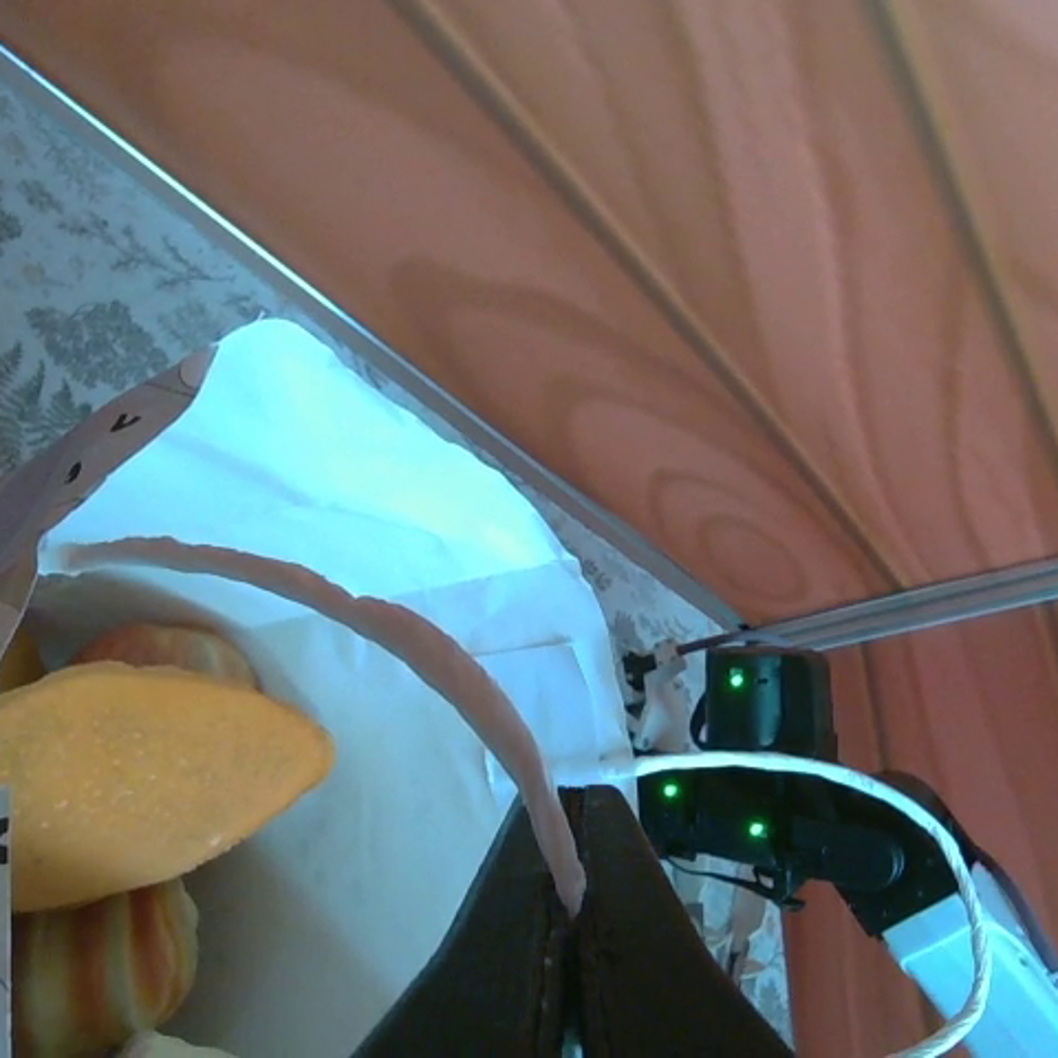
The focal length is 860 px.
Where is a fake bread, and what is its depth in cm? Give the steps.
Location: (139, 772)
Opposite edges: (145, 669), (182, 873)
Apparent size = √((182 - 145)² + (873 - 669)²) = 207 px
Actual size ≈ 6.0 cm
Distance from the camera = focal length × actual size / apparent size = 860 × 6.0 / 207 = 24.9 cm
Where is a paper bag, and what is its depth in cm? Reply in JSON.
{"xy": [369, 516], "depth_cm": 21.4}
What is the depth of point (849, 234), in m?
0.585
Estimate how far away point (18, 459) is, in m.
0.394
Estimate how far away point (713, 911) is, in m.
0.799
